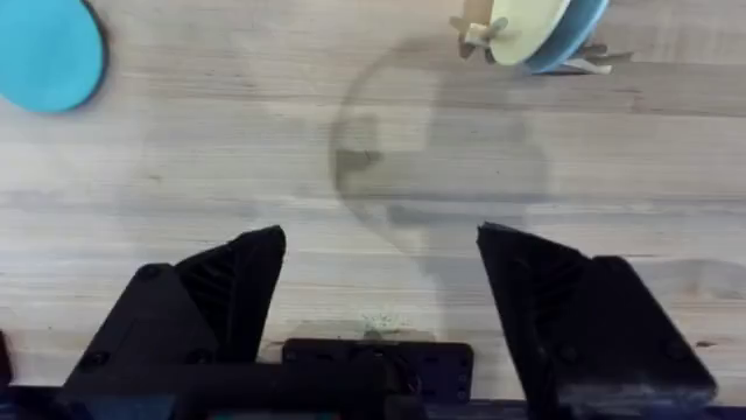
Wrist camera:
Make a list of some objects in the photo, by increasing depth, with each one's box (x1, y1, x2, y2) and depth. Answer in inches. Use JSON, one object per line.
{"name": "blue plate", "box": [525, 0, 608, 74], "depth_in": 10.7}
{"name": "yellow plate", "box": [491, 0, 570, 65], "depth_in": 11.6}
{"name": "turquoise round plate", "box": [0, 0, 105, 112], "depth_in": 14.6}

